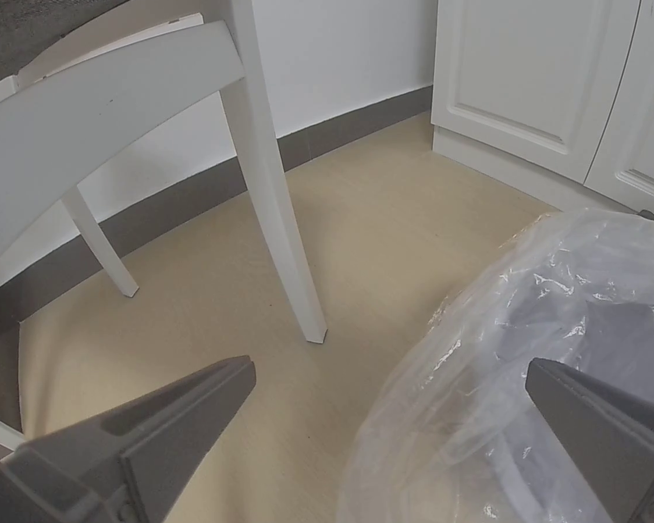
From where this photo was taken, how far away is point column 423, row 25? Answer: Roughly 70.9 cm
How much more depth does point column 327, row 150 have than point column 441, row 230? Answer: Roughly 24.9 cm
Which has the larger depth value, point column 419, row 326 or point column 484, row 228? Answer: Point column 484, row 228
